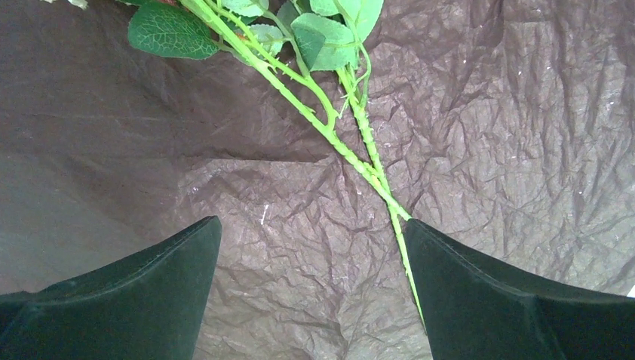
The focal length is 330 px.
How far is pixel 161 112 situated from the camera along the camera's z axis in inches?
7.11

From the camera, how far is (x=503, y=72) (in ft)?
0.675

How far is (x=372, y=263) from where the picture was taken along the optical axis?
24.9cm

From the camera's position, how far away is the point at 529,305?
0.063m

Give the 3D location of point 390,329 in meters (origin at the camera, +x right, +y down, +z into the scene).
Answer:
(0.064, 0.131, 0.280)

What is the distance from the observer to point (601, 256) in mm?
288

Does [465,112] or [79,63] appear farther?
[465,112]

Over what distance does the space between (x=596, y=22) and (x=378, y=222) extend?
188mm

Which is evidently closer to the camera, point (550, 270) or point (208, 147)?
point (208, 147)

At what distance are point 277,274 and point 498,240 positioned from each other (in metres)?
0.180

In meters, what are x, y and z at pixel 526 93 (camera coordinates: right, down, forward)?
(0.140, -0.057, 0.214)

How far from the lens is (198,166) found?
0.196 m

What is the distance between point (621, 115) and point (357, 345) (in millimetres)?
272

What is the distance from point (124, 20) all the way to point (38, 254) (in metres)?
0.155

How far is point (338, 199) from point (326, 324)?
115 millimetres

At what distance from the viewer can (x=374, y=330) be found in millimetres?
278

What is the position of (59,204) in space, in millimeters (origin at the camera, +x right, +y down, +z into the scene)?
(-154, 15, 193)

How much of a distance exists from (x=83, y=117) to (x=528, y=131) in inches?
11.04

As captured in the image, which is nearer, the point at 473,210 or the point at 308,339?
the point at 473,210

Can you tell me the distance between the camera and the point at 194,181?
0.200 m

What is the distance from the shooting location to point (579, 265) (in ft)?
0.946

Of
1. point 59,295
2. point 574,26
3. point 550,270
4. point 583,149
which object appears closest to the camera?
point 59,295

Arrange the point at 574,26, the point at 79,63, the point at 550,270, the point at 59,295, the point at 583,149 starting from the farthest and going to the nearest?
the point at 550,270 > the point at 583,149 > the point at 574,26 > the point at 79,63 > the point at 59,295
